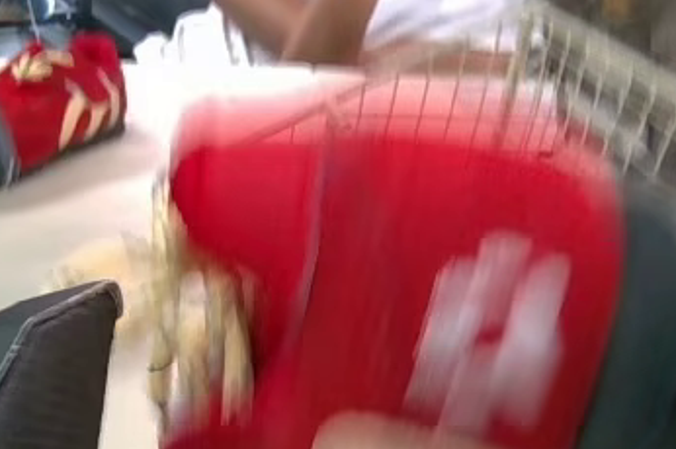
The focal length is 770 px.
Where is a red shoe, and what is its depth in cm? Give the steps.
Position in the image: (57, 102)
Endpoints: (38, 44), (83, 148)
Size in the image = sqrt((83 - 38)^2 + (148 - 44)^2) = 113 px
Real size: about 7.2 cm
Depth = focal length * real size / size in the image = 770 * 7.2 / 113 = 49.1 cm
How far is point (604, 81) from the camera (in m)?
0.237
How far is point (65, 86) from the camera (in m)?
0.491
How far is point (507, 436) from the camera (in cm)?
8.3
